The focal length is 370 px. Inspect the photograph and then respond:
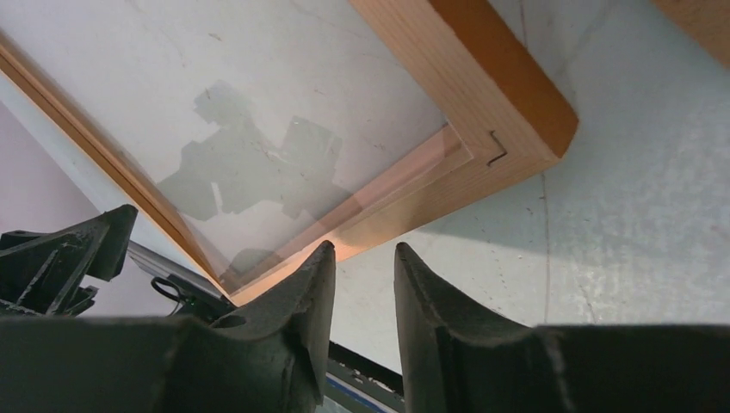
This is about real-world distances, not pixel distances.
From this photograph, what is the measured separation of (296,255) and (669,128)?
169mm

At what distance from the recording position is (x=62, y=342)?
3.2 cm

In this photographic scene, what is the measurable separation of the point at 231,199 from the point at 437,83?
0.19m

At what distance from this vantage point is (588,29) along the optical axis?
7.8 centimetres

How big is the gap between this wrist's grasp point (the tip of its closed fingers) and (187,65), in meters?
0.12

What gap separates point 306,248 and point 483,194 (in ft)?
0.38

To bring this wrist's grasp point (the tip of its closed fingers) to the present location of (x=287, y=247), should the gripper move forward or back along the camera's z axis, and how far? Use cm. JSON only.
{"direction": "forward", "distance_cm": 9.0}

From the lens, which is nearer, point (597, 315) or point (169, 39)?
point (597, 315)

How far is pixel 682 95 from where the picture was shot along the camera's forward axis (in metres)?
0.08

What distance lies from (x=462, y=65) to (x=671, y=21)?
0.04m

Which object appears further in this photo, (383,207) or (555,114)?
(383,207)

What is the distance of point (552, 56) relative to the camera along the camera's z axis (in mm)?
85

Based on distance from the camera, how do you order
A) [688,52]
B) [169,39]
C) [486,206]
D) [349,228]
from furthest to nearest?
[169,39] > [349,228] > [486,206] > [688,52]

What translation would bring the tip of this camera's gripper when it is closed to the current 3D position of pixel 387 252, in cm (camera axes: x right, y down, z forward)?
(1.1, 0.5, 2.8)

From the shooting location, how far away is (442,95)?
0.280 feet

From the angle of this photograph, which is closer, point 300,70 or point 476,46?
point 476,46

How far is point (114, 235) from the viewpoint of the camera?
0.35m

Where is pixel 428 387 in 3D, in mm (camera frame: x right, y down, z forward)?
(11, 33, 67)

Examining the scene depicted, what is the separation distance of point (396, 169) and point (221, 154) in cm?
12.2

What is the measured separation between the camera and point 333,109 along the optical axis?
0.14 metres

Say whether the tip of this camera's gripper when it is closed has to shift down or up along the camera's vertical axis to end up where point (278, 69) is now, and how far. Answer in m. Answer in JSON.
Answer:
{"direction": "up", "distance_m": 0.069}

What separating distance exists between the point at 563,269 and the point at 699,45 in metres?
0.07

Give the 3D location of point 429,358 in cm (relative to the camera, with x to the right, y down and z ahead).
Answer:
(1.1, 2.7, 6.5)

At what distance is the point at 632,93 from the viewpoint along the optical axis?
0.08m

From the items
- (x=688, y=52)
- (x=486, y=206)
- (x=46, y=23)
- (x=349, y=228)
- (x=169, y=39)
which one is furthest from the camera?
(x=46, y=23)

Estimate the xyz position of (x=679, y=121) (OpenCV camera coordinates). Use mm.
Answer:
(67, -18, 79)

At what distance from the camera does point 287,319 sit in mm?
74
